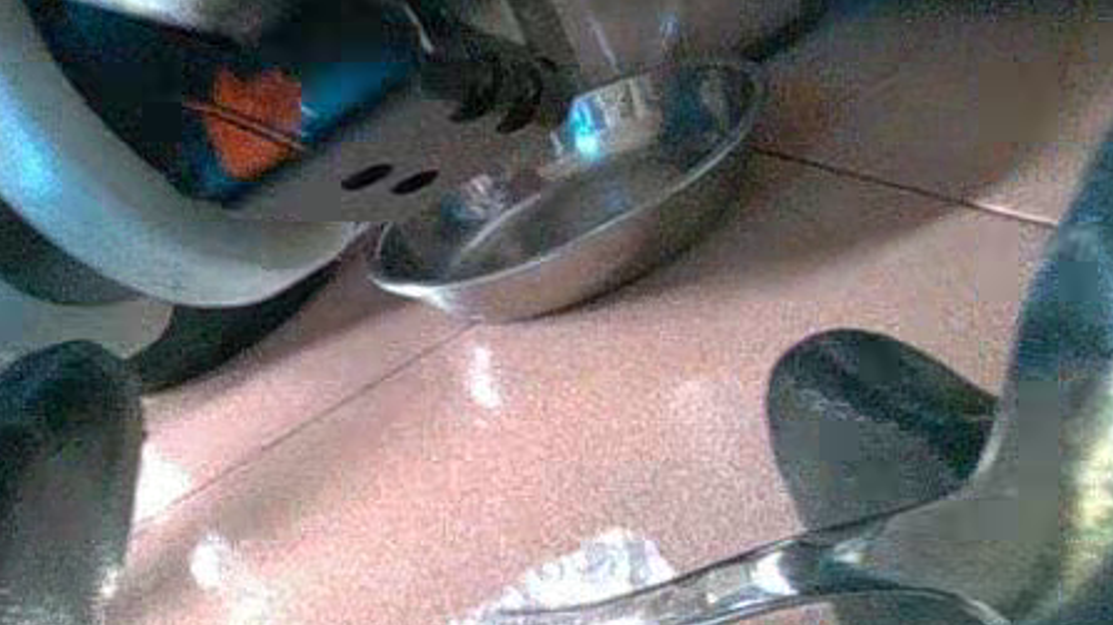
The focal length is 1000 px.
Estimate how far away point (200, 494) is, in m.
0.353
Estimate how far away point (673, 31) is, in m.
0.427
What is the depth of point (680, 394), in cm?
26.1
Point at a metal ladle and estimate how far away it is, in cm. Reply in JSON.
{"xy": [1022, 563], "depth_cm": 5.9}
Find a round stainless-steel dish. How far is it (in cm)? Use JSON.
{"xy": [646, 165], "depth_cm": 39.4}
